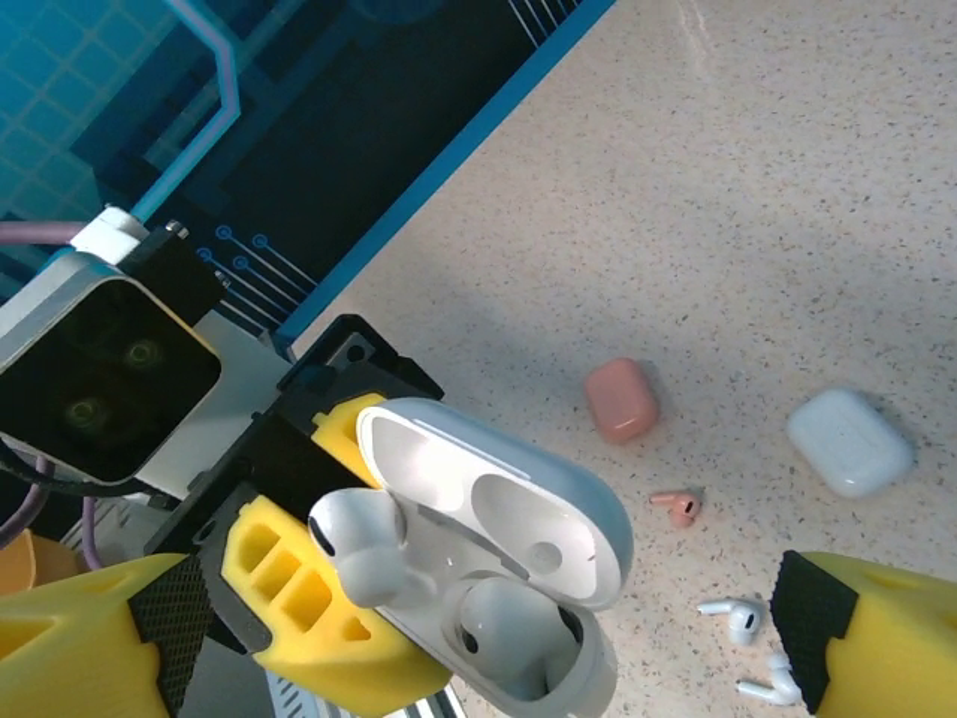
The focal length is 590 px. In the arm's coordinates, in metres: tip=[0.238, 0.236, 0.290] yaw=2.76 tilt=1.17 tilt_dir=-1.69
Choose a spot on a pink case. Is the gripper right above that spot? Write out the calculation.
Pink case: at (621, 400)
Going straight down, the gripper lands at: (571, 619)
Offset right in the image ~ -0.051 m (measured parallel to the ground, though from here the point appears right of the landing spot)
Offset up in the image ~ 0.192 m
Image right, in the arm's axes = (cos(yaw), sin(yaw)) = (cos(2.76), sin(2.76)) = (-0.928, 0.372)
Image up, in the arm's axes = (-sin(yaw), cos(yaw)) = (-0.372, -0.928)
Move = offset right * image right + offset up * image up = -0.051 * (-0.928, 0.372) + 0.192 * (-0.372, -0.928) = (-0.024, -0.197) m
New position = tip + move = (0.238, 0.236) + (-0.024, -0.197) = (0.214, 0.039) m
Distance to move = sqrt((-0.024)**2 + (-0.197)**2) = 0.198 m
Lined up (within 0.02 m)? 0.198 >= 0.02, so no
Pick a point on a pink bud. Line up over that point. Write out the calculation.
Pink bud: at (676, 506)
Going straight down, the gripper lands at: (571, 619)
Offset right in the image ~ -0.031 m (measured parallel to the ground, though from here the point appears right of the landing spot)
Offset up in the image ~ 0.112 m
Image right, in the arm's axes = (cos(yaw), sin(yaw)) = (cos(2.76), sin(2.76)) = (-0.928, 0.372)
Image up, in the arm's axes = (-sin(yaw), cos(yaw)) = (-0.372, -0.928)
Move = offset right * image right + offset up * image up = -0.031 * (-0.928, 0.372) + 0.112 * (-0.372, -0.928) = (-0.013, -0.115) m
New position = tip + move = (0.238, 0.236) + (-0.013, -0.115) = (0.225, 0.121) m
Distance to move = sqrt((-0.013)**2 + (-0.115)**2) = 0.116 m
Lined up already (within 0.02 m)? 0.116 >= 0.02, so no
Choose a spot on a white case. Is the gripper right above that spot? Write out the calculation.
White case: at (850, 442)
Going straight down, the gripper lands at: (571, 619)
Offset right in the image ~ 0.069 m
Offset up in the image ~ 0.124 m
Image right, in the arm's axes = (cos(yaw), sin(yaw)) = (cos(2.76), sin(2.76)) = (-0.928, 0.372)
Image up, in the arm's axes = (-sin(yaw), cos(yaw)) = (-0.372, -0.928)
Move = offset right * image right + offset up * image up = 0.069 * (-0.928, 0.372) + 0.124 * (-0.372, -0.928) = (-0.110, -0.089) m
New position = tip + move = (0.238, 0.236) + (-0.110, -0.089) = (0.128, 0.147) m
Distance to move = sqrt((-0.110)**2 + (-0.089)**2) = 0.141 m
Lined up (within 0.02 m)? 0.141 >= 0.02, so no
